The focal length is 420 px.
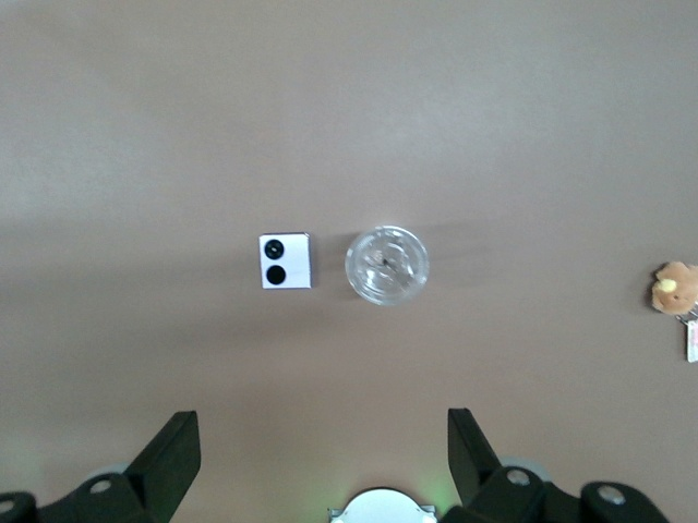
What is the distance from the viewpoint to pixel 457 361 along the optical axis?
67.2 centimetres

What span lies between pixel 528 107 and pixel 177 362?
0.670 meters

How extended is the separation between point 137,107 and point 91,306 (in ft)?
1.076

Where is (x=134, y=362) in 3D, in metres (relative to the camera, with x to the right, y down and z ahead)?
(-0.362, 0.165, 0.700)

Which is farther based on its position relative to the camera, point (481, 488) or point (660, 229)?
point (660, 229)

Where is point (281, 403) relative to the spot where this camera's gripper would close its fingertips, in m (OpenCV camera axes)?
(-0.105, 0.175, 0.538)

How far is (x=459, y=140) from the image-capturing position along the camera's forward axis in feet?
1.987

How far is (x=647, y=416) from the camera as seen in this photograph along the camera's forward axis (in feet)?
2.212

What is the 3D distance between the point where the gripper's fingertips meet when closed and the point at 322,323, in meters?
0.510

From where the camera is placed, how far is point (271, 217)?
0.642m

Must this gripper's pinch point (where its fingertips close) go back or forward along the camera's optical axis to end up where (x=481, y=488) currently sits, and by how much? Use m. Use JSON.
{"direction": "back", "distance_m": 0.057}

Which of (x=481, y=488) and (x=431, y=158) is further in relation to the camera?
(x=431, y=158)

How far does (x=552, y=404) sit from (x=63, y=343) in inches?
31.99

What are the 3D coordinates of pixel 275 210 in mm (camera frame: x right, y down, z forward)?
(-115, -79, 639)

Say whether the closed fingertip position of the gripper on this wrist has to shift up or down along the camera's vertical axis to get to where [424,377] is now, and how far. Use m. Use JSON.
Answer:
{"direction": "down", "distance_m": 0.125}

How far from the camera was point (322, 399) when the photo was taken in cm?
69.7

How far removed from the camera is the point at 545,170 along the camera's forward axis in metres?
0.608

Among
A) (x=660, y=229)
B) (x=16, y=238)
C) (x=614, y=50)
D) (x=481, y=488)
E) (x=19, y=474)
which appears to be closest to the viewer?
(x=481, y=488)

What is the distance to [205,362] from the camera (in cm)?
69.4

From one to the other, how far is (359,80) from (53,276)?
57.3 centimetres

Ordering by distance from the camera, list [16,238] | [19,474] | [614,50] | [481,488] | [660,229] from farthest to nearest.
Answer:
[19,474]
[16,238]
[660,229]
[614,50]
[481,488]

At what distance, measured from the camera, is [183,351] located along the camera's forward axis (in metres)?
0.692

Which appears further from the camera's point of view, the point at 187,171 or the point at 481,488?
the point at 187,171

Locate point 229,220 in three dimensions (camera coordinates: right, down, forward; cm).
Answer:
(-18.7, -6.5, 64.6)

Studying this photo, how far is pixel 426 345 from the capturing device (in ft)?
2.196

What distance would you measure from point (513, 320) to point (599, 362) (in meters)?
0.155

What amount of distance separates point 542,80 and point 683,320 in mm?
423
